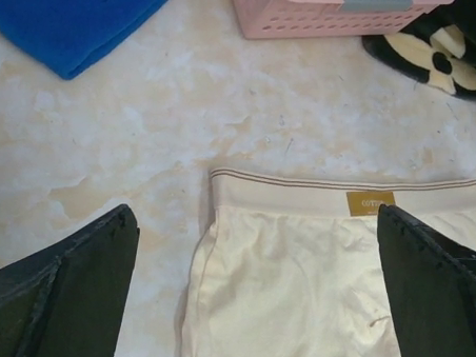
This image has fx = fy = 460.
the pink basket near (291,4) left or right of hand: right
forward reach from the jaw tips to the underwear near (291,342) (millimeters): 39
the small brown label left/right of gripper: right
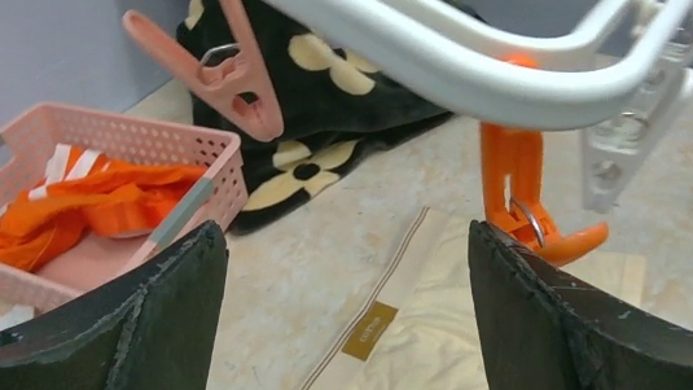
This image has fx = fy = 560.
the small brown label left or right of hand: right
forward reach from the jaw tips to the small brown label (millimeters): 125
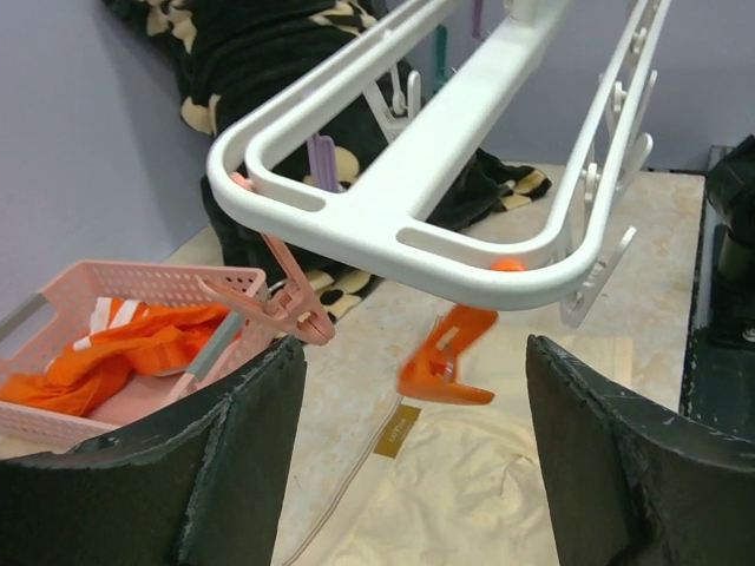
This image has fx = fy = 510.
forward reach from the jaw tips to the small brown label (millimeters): 134
